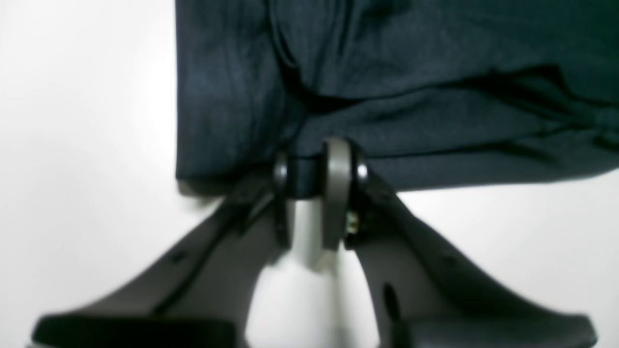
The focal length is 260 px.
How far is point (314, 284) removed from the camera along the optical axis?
13.5 centimetres

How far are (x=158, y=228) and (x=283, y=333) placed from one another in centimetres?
7.8

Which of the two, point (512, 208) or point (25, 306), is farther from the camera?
point (512, 208)

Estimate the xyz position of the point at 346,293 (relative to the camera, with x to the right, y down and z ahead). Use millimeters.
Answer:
(16, 61, 137)

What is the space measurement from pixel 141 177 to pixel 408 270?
0.389ft

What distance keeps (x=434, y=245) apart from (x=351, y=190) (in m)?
0.036

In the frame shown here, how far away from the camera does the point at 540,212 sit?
0.536 ft

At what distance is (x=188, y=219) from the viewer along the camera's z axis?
12.1 centimetres

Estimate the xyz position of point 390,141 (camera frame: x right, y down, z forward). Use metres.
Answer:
(0.040, -0.019, 0.137)

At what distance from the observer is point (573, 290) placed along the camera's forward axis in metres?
0.161

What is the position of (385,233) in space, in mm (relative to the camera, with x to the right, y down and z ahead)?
(21, 17, 79)

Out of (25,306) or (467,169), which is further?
(467,169)

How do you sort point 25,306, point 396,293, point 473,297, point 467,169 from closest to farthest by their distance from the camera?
point 473,297 → point 396,293 → point 25,306 → point 467,169

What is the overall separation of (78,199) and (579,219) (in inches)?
11.07

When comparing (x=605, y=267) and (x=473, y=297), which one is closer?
(x=473, y=297)

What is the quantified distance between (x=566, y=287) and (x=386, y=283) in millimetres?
162

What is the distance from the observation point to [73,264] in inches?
4.42

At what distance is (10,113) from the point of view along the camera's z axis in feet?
0.367

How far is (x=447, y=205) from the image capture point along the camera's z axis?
150 mm

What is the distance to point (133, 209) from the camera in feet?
0.387

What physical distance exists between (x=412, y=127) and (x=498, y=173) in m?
0.063

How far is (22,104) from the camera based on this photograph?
11.3 cm

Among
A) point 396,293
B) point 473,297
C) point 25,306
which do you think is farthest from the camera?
point 25,306
